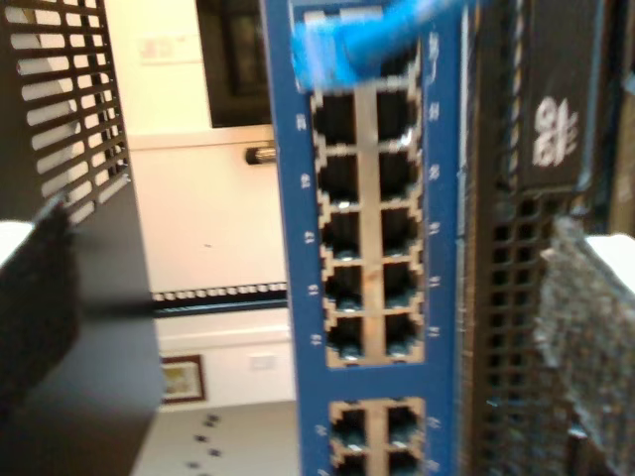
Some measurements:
For this image, determine the depth of pixel (230, 336). No need to be exact. Answer in a sentence. In camera coordinates, pixel (230, 336) has a depth of 7 feet.
Distance of pixel (212, 343) from the lens? No need to be exact. Answer in a sentence. Pixel (212, 343) lies at roughly 7 feet from the camera.
distance pixel (212, 343) and pixel (21, 116)
No need to be exact. Answer in a sentence. In the real scene, pixel (212, 343) and pixel (21, 116) are separated by 6 feet, point to point.
Is the distance from the camera to pixel (64, 71) smaller than the distance from the camera to pixel (241, 331)? Return a boolean. True
Quick one: depth of pixel (227, 336)? No need to be exact. Answer in a sentence. In camera coordinates, pixel (227, 336) has a depth of 7 feet.
If you measured from the camera, would pixel (105, 342) or pixel (21, 116) be closer? Answer in a sentence. Between pixel (105, 342) and pixel (21, 116), the one more in the foreground is pixel (21, 116).
Pixel (64, 71) and pixel (230, 336): distance? No need to be exact. Answer in a sentence. A straight line from pixel (64, 71) to pixel (230, 336) would be 6 feet long.
